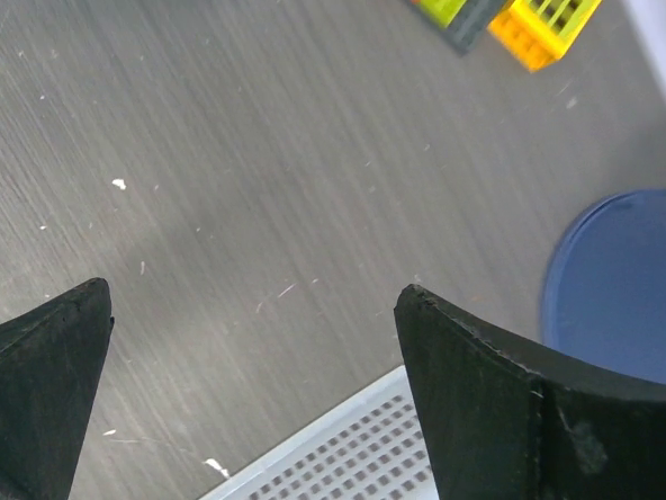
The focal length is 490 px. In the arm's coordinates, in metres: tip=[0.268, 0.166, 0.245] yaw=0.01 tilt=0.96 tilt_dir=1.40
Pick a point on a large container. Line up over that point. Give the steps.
Large container: at (644, 291)
Spot straight below the gripper: (181, 279)
Error right in the picture ≈ 0.339 m
Error up in the picture ≈ -0.010 m
Picture right, in the arm's axes = (cos(yaw), sin(yaw)) = (cos(0.01), sin(0.01)) = (1.000, 0.010)
Picture up, in the arm's axes = (-sin(yaw), cos(yaw)) = (-0.010, 1.000)
Move = error right · picture right + error up · picture up = 0.339 · (1.000, 0.010) + (-0.010) · (-0.010, 1.000) = (0.339, -0.007) m
New position = tip + move = (0.268, 0.166) + (0.339, -0.007) = (0.607, 0.159) m
Length of the move = √(0.339² + (-0.007)²) = 0.339 m
Lined up before moving (within 0.02 m)? 0.339 ≥ 0.02, so no
